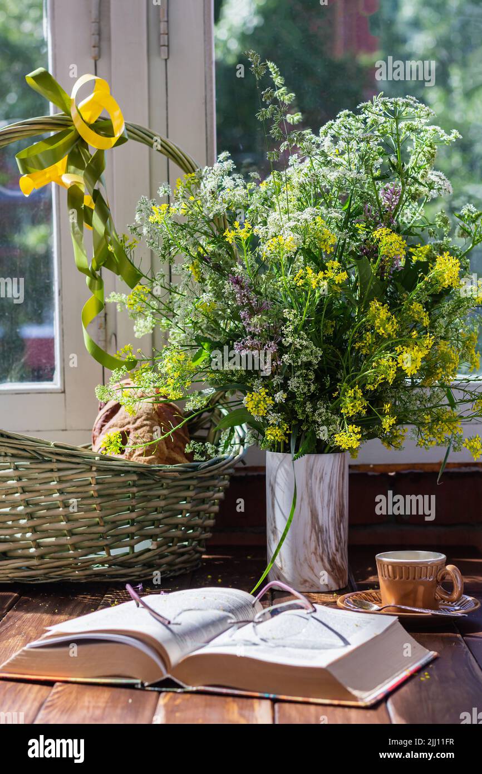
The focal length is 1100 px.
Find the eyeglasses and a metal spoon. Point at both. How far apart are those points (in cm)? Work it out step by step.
Eyeglasses: pixel (237, 622), depth ≈ 87.9 cm
Metal spoon: pixel (402, 607), depth ≈ 93.3 cm
Difference across the image ≈ 14.1 cm
Depth difference = 93.3 - 87.9 = 5.4 cm
Distance = √(difference across the image² + depth difference²) = √(14.1² + 5.4²) = 15.1 cm
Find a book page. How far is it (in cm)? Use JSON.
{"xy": [174, 607], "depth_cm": 89.5}
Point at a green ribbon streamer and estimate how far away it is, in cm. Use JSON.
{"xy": [83, 212], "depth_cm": 106.4}
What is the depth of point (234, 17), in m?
1.307
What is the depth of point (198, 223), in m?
1.021
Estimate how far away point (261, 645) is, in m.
0.834
